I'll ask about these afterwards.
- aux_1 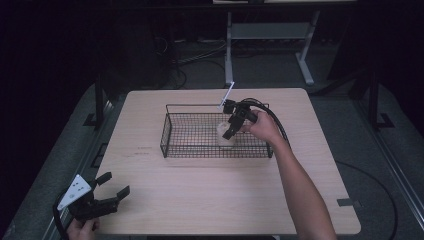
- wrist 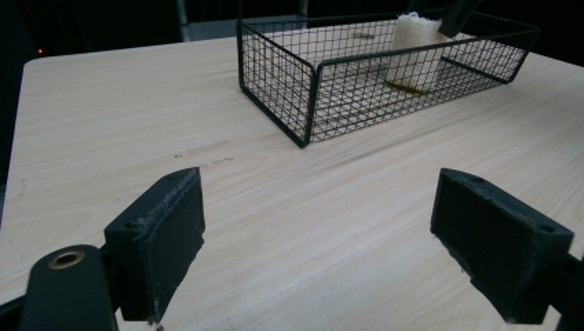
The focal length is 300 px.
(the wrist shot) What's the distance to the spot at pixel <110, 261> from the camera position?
6.6 cm
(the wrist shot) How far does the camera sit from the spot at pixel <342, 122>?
33.0 cm
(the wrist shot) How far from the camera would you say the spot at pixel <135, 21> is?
125.5 cm
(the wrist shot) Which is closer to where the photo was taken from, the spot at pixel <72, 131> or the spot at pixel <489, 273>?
the spot at pixel <489, 273>
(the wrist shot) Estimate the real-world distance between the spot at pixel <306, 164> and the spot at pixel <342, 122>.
8.7 cm
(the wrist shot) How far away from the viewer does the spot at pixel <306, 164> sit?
27.0 cm
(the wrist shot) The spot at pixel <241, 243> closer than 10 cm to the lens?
no
